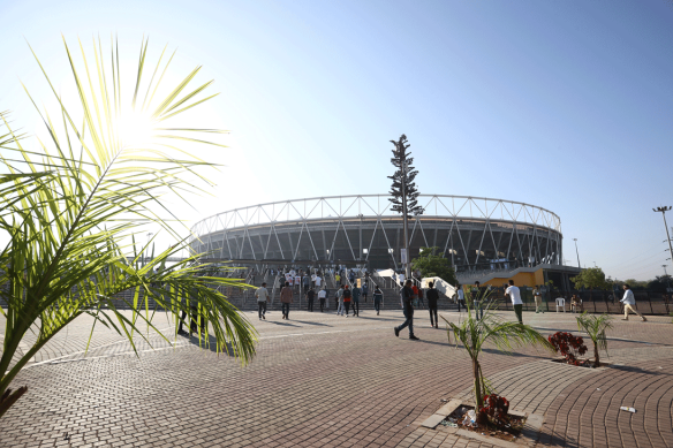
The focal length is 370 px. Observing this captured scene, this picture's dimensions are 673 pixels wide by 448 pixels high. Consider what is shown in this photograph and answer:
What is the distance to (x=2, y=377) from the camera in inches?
65.8

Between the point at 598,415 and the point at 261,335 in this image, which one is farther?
the point at 261,335

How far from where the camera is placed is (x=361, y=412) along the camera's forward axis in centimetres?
417

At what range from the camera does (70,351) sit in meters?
7.87

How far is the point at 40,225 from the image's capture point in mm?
1737

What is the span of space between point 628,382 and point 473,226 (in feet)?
182

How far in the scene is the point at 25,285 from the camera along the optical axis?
1.70 meters

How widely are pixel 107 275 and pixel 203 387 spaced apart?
141 inches

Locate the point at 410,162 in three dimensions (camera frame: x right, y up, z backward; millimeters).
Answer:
(5883, 4816, -29474)

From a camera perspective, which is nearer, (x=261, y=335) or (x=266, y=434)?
(x=266, y=434)

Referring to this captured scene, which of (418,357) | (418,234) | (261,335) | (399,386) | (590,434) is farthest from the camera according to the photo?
(418,234)

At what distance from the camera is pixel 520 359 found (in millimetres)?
7137

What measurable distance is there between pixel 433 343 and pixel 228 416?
609 cm

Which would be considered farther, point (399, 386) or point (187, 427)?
point (399, 386)

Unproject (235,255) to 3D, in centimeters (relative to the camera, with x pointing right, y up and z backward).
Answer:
(-1860, -578, -6848)

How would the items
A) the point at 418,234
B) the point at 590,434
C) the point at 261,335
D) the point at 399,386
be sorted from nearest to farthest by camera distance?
the point at 590,434
the point at 399,386
the point at 261,335
the point at 418,234

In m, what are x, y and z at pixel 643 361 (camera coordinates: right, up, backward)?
(5.53, -2.47, -6.76)

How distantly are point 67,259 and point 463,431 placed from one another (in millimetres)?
3666

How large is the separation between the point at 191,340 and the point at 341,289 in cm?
1180

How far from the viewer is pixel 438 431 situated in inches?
145

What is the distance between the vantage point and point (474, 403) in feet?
14.4

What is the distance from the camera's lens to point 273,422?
3893 millimetres

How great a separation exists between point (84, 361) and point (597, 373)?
884cm
